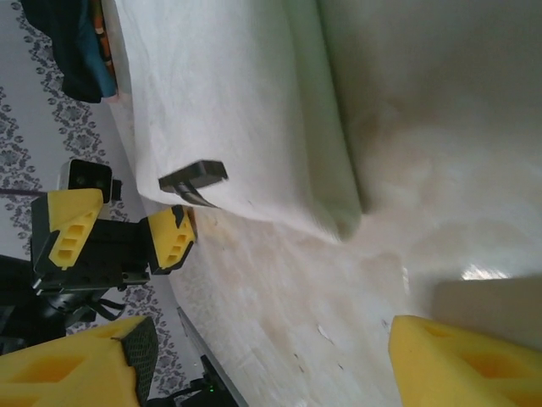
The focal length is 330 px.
[INFO] approach-axis distance from fingertips to the white cloth @ x=232, y=86: 1.5 inches.
[INFO] tool-frame planar end effector move to the white cloth @ x=232, y=86: 0.5 inches to the left, 2.4 inches up.
